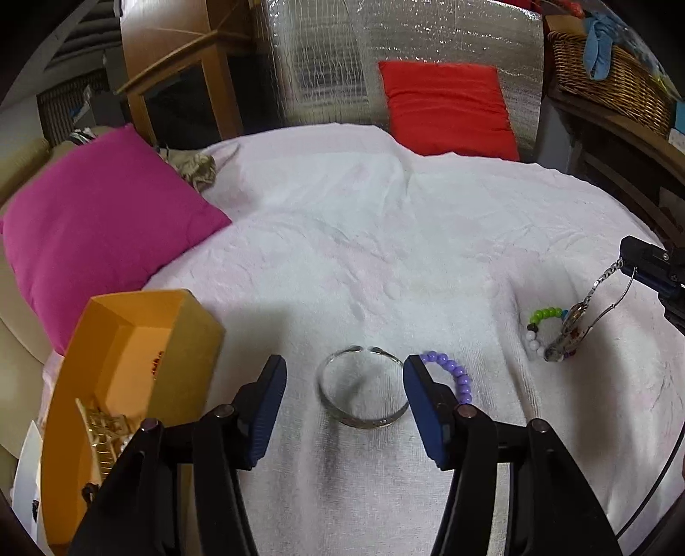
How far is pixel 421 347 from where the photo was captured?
20.8 cm

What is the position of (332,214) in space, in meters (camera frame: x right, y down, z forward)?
(-0.014, -0.115, 0.370)

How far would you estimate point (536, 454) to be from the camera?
50mm

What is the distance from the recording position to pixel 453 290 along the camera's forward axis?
0.788 ft

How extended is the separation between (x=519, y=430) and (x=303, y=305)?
210 mm

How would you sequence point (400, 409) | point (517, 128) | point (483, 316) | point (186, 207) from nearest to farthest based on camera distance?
point (400, 409)
point (483, 316)
point (186, 207)
point (517, 128)

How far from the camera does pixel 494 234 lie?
289mm

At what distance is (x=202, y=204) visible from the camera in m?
0.395

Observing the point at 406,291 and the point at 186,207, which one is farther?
the point at 186,207

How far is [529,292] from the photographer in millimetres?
219

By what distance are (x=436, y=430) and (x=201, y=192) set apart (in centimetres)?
58.3

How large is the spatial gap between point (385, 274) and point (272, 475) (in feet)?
0.687

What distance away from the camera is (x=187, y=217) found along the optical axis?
0.364 meters

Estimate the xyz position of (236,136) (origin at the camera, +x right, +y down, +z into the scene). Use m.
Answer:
(-0.334, -0.498, 0.679)

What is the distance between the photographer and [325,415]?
17.5 cm

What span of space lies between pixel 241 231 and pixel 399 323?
0.287 meters

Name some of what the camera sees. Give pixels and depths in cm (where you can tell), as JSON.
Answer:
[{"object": "white bedspread", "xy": [385, 239], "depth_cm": 30.7}, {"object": "magenta cushion", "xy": [99, 231]}, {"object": "watch", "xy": [575, 329]}, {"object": "purple bead bracelet", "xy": [457, 374]}, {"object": "silver bangle", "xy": [363, 388]}, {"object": "wicker basket", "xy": [635, 87]}]

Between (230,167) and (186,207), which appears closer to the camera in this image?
(186,207)
